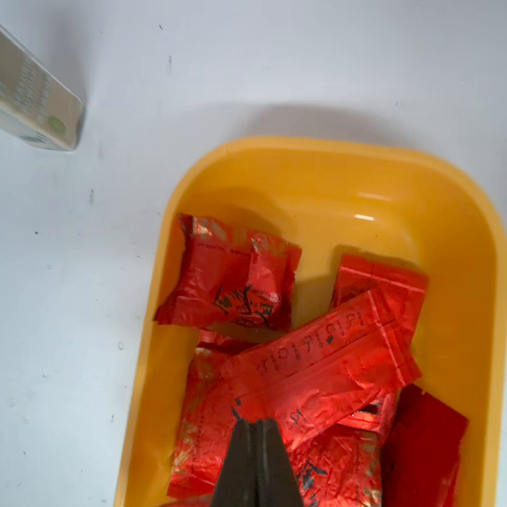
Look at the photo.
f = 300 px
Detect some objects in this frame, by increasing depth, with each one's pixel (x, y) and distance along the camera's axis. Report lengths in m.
1. red foil packet: [307, 380], 0.164 m
2. red foil packet: [242, 276], 0.172 m
3. red foil packet: [207, 420], 0.176 m
4. red foil packet: [404, 290], 0.178 m

